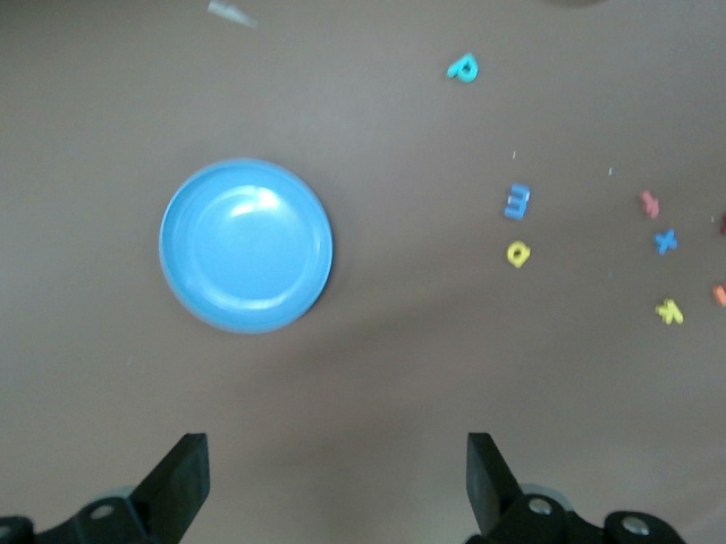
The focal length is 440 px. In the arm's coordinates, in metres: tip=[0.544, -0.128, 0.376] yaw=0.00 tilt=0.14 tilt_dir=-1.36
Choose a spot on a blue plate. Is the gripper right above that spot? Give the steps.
Blue plate: at (245, 237)
Where the gripper would land: (348, 257)
Offset right in the picture ≈ -0.121 m
Offset up in the picture ≈ 0.029 m
Picture right, in the arm's axes = (cos(yaw), sin(yaw)) = (cos(0.00), sin(0.00)) = (1.000, 0.000)
Picture up, in the arm's axes = (-sin(yaw), cos(yaw)) = (0.000, 1.000)
Move = offset right · picture right + offset up · picture up = -0.121 · (1.000, 0.000) + 0.029 · (0.000, 1.000) = (-0.121, 0.029) m
Target = tip + move = (0.544, -0.128) + (-0.121, 0.029) = (0.423, -0.099) m
Distance to move = √((-0.121)² + 0.029²) = 0.124 m
Lined up (within 0.02 m)? 0.124 ≥ 0.02, so no
